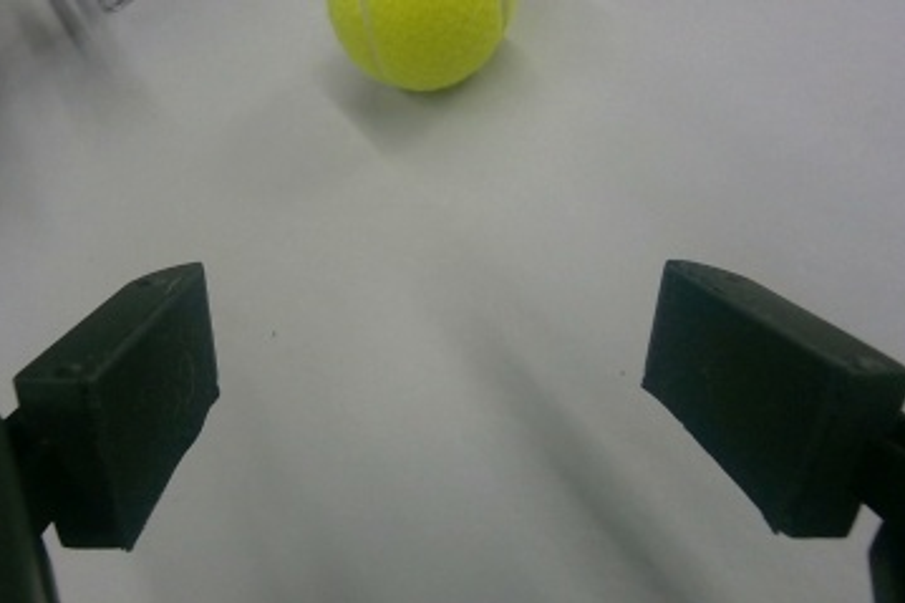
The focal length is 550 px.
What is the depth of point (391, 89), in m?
0.224
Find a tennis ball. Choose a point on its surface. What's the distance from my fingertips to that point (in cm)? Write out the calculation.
Where the fingertips would meet: pixel (435, 334), depth ≈ 11.2 cm
Tennis ball: pixel (424, 39), depth ≈ 17.6 cm
Ahead = object depth - fingertip depth = 17.6 - 11.2 = 6.4 cm
Right of the fingertips ≈ 0.2 cm
Down from the fingertips ≈ -9.1 cm
Total distance = √(ahead² + right² + down²) = √(6.4² + 0.2² + (-9.1)²) = 11.1 cm
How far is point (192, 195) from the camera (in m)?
0.229
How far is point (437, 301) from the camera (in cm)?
17.9
